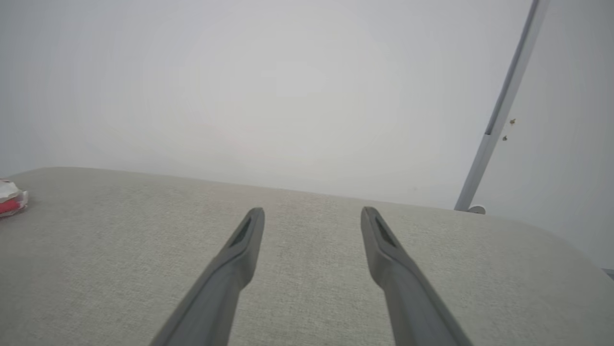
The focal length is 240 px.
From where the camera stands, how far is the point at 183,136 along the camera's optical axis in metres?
0.573

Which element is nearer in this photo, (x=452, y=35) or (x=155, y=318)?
(x=155, y=318)

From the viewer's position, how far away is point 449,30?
42.0 cm

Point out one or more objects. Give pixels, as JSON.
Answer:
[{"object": "garment", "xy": [10, 202]}]

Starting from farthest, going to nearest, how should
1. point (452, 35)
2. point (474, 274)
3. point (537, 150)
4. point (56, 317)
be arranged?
point (537, 150)
point (452, 35)
point (474, 274)
point (56, 317)

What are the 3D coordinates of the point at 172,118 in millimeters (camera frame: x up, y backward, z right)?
(126, -556, -316)

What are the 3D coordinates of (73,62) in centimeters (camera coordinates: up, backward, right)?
(25.3, -52.3, -54.1)

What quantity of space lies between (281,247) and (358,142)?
322mm

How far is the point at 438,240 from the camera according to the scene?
1.048 ft

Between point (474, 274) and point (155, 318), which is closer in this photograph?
point (155, 318)

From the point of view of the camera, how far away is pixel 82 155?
635mm

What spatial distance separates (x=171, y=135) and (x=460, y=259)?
624mm

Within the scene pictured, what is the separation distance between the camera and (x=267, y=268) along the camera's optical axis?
0.255 metres

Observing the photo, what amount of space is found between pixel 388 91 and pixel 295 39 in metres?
0.209

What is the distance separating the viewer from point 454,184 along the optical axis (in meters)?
0.540

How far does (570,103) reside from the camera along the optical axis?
1.575ft

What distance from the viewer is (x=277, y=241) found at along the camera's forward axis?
11.55 inches

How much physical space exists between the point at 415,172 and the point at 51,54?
2.924 feet
